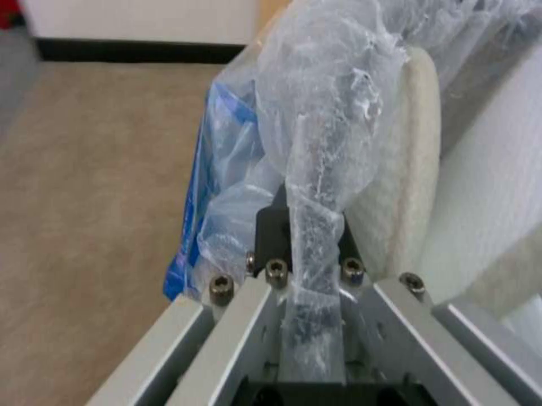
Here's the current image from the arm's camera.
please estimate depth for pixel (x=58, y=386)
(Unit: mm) 370 mm
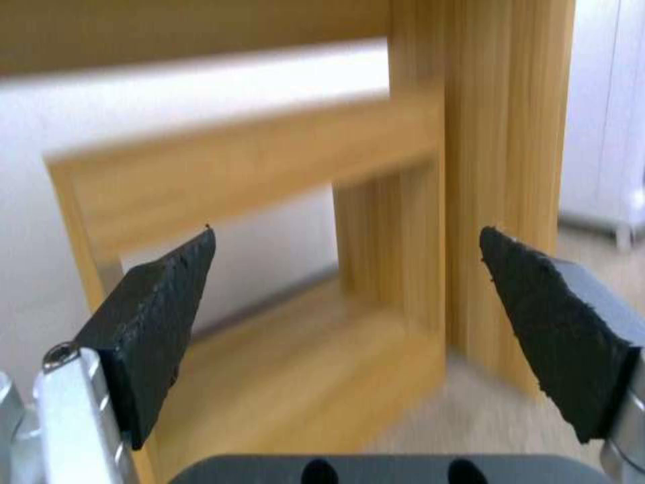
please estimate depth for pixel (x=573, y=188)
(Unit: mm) 1152 mm
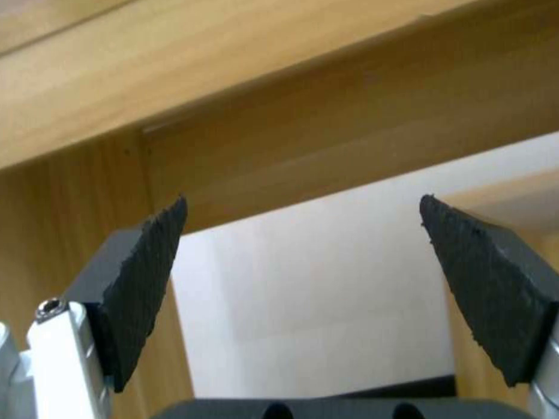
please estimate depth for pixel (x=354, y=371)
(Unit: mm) 904 mm
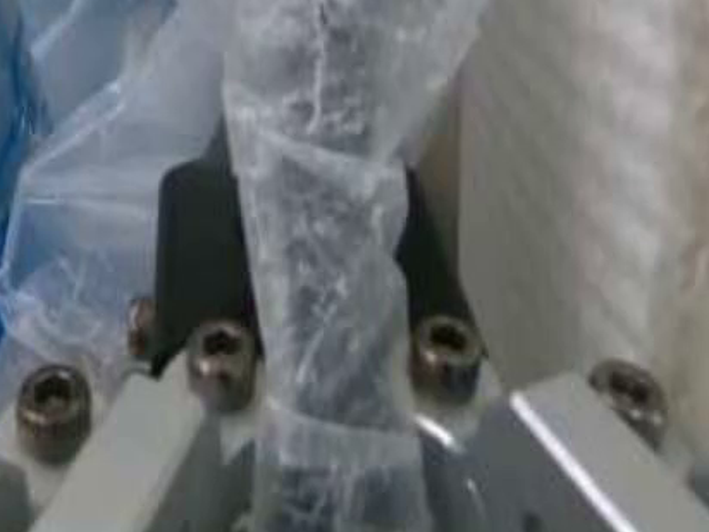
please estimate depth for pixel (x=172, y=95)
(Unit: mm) 152 mm
